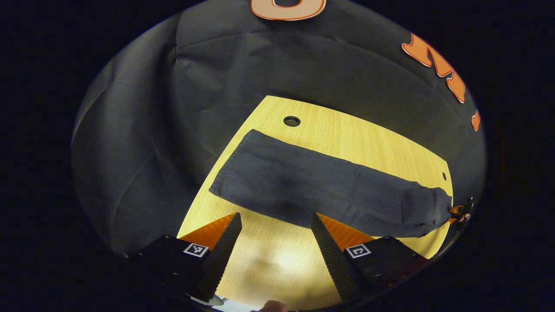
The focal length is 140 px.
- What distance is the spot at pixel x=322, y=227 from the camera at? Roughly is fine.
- 11 centimeters
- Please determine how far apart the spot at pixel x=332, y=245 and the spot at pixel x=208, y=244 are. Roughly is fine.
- 9 centimeters
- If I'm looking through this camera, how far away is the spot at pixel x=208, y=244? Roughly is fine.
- 7 centimeters
